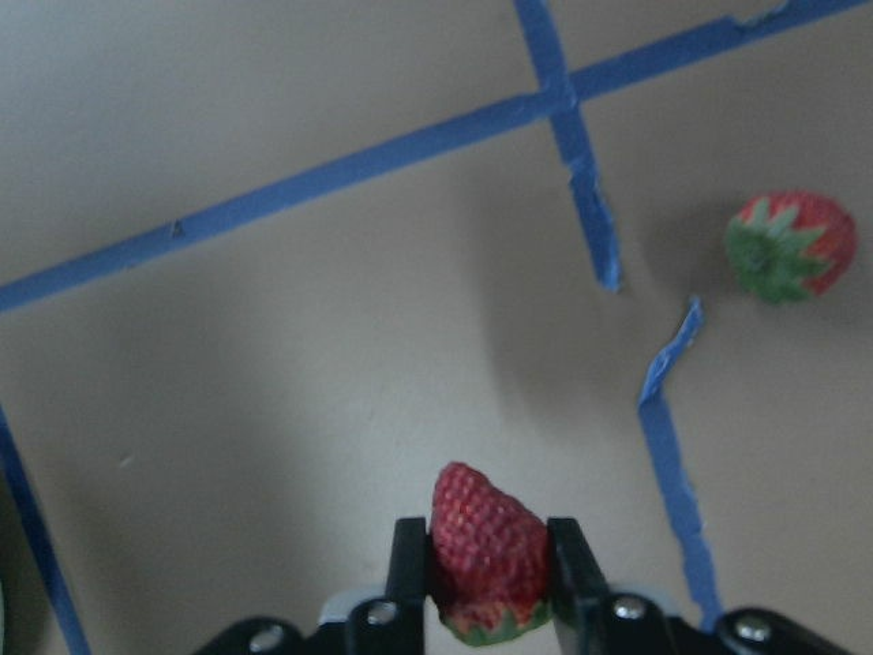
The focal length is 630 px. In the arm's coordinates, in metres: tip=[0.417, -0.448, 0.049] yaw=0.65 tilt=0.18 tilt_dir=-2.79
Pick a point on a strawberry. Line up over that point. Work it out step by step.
Strawberry: at (487, 547)
Spot straight below the gripper: (486, 557)
Error right in the image ≈ 0.001 m
Error up in the image ≈ 0.010 m
Image right, in the arm's axes = (cos(yaw), sin(yaw)) = (cos(0.65), sin(0.65)) = (0.796, 0.605)
Image up, in the arm's axes = (-sin(yaw), cos(yaw)) = (-0.605, 0.796)
Move = error right × image right + error up × image up = 0.001 × (0.796, 0.605) + 0.010 × (-0.605, 0.796) = (-0.005, 0.009) m
New position = tip + move = (0.417, -0.448) + (-0.005, 0.009) = (0.412, -0.439) m
Distance to move = √((-0.005)² + 0.009²) = 0.010 m
Lined up already (within 0.02 m)? 0.010 < 0.02, so yes
